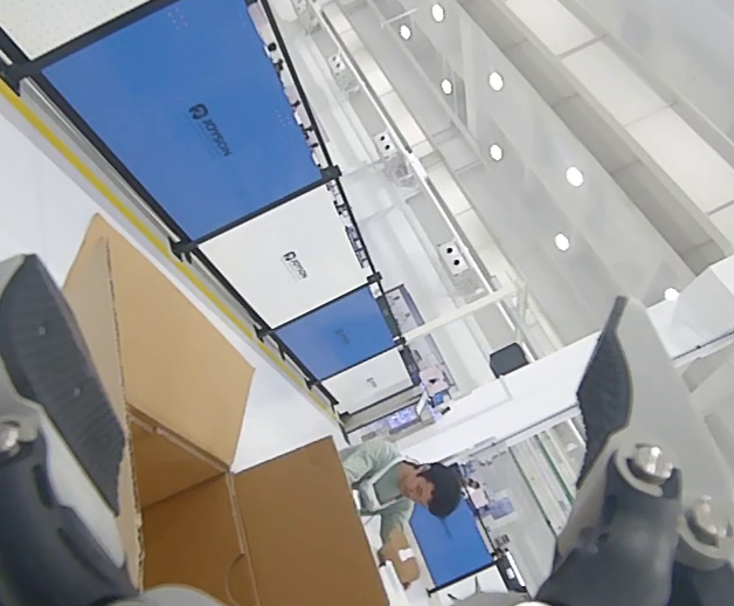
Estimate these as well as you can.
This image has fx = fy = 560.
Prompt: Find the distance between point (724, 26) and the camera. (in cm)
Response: It's roughly 472.7 cm from the lens.

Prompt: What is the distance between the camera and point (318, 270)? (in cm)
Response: The depth is 396.4 cm.

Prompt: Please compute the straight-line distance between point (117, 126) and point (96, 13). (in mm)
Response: Roughly 571 mm.

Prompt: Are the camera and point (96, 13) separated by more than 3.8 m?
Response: No

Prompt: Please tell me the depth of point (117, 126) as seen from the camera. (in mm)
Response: Estimated at 2528 mm.

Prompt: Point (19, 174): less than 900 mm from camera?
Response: No

